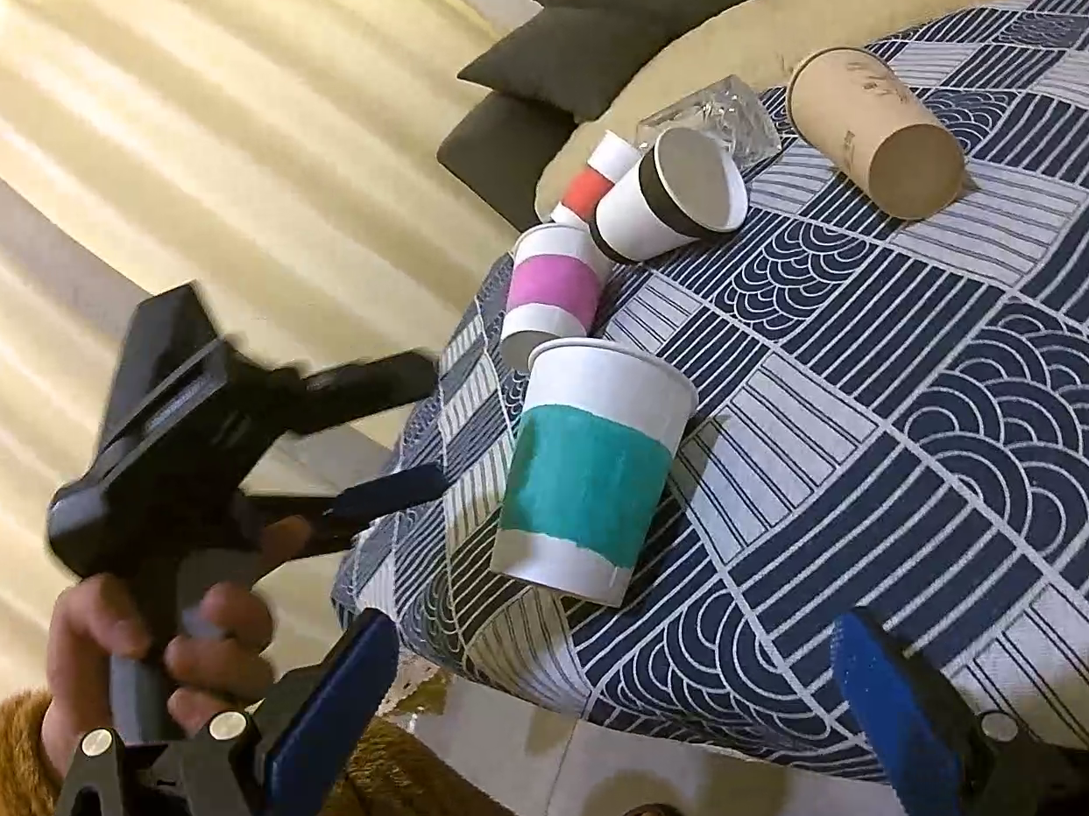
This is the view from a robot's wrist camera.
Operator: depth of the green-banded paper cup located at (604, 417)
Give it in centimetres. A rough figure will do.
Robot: 19
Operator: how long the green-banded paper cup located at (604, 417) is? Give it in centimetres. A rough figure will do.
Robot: 9
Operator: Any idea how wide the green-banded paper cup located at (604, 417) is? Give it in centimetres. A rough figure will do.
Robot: 6
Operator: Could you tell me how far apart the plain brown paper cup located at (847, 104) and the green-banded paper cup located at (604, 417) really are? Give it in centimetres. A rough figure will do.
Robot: 18
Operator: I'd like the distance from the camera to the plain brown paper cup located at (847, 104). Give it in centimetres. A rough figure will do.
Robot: 19
